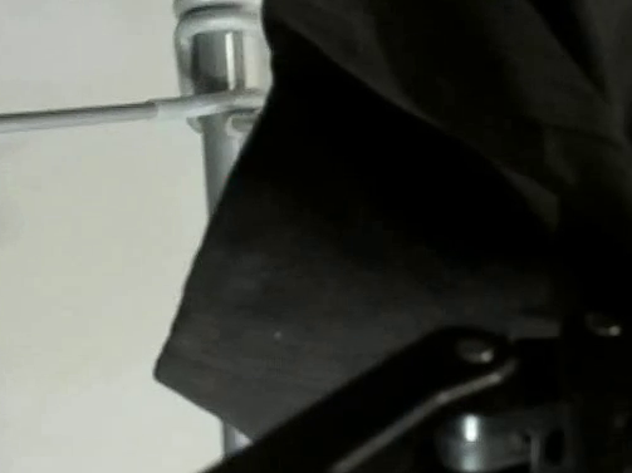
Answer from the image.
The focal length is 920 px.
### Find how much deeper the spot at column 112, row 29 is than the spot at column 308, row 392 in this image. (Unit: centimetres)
Approx. 56.2 centimeters.

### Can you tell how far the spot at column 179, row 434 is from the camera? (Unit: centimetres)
Approx. 74.6 centimeters.

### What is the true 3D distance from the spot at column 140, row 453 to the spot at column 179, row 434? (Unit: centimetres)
Approx. 3.6 centimeters.

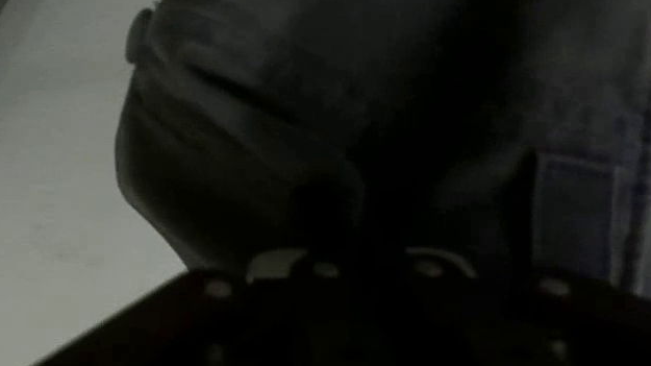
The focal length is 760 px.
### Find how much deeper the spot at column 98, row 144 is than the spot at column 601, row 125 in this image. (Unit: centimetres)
Approx. 65.9 centimeters.

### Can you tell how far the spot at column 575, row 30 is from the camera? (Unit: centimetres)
Approx. 16.2 centimeters.

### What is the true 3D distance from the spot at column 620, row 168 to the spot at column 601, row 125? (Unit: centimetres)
Approx. 0.9 centimeters.

